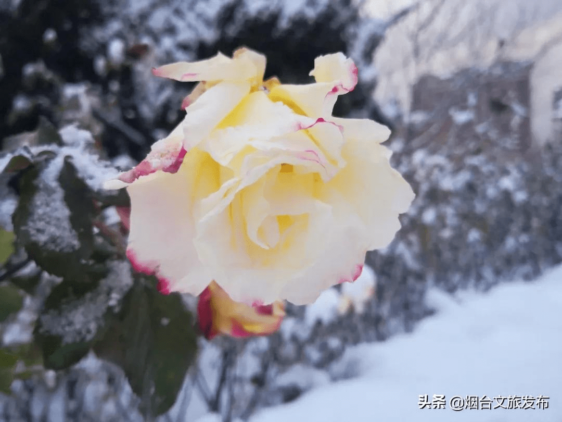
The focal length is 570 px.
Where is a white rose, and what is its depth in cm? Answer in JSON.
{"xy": [264, 185], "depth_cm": 17.6}
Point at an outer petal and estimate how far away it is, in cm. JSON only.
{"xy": [169, 224], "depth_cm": 17.2}
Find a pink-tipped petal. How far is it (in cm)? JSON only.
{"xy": [215, 69], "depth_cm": 17.8}
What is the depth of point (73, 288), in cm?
23.6
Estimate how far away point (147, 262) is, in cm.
17.3
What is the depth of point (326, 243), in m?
0.174
